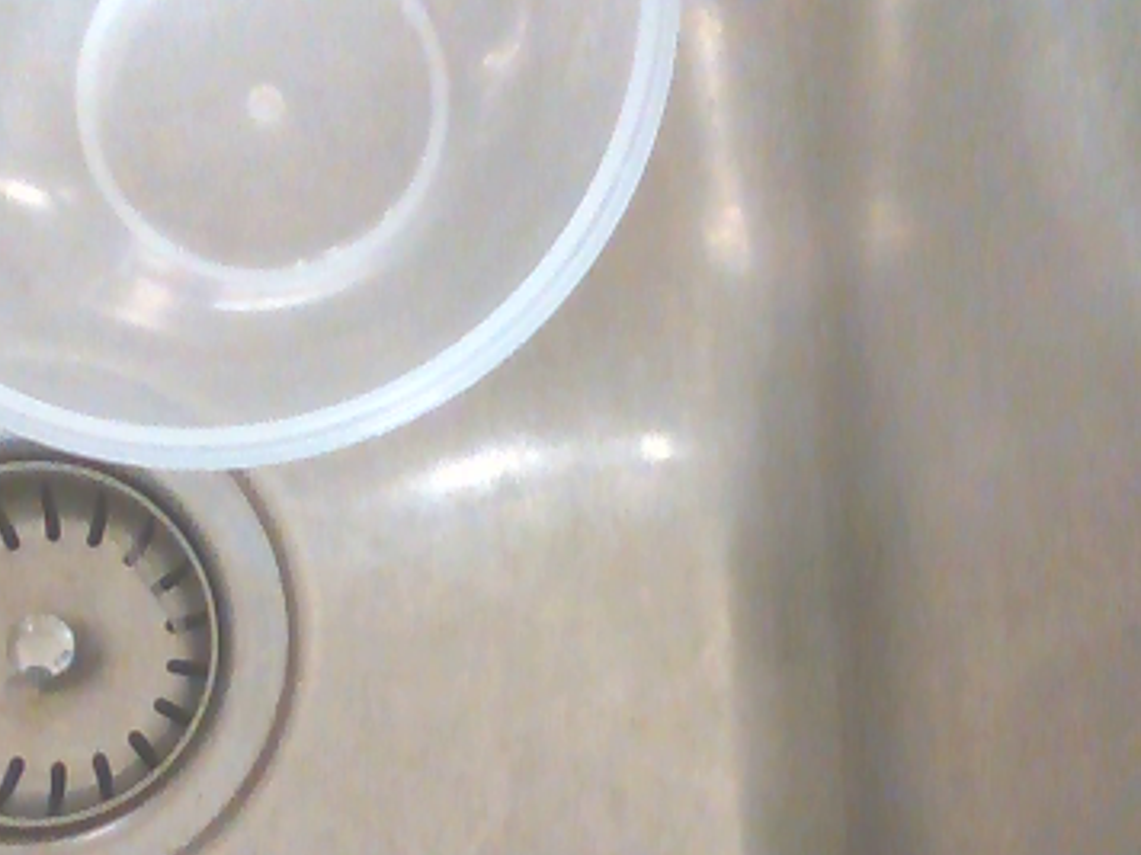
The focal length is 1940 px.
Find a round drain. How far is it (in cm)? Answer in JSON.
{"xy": [33, 648], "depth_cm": 41.4}
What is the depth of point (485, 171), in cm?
40.4
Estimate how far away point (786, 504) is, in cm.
39.9
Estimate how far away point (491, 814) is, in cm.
40.5
